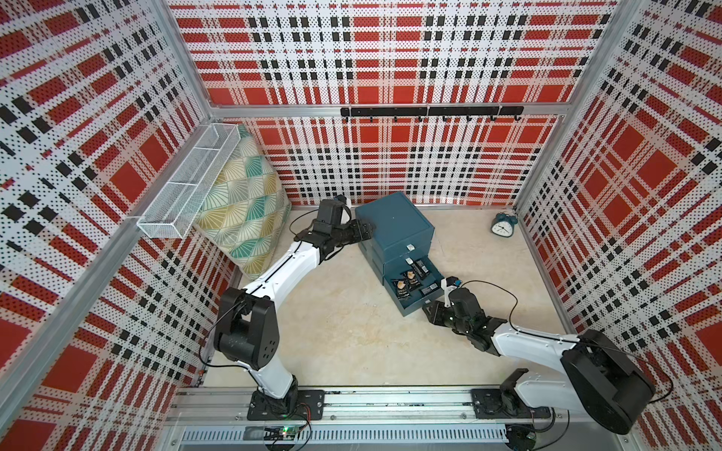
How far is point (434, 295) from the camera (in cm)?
90.2
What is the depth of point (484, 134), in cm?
101.9
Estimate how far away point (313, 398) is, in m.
0.758
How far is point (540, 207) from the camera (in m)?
1.126
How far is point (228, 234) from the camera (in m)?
0.861
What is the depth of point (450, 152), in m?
1.090
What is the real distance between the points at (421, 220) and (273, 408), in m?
0.659
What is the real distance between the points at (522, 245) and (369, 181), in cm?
69.0
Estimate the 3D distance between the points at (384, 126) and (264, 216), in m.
0.529
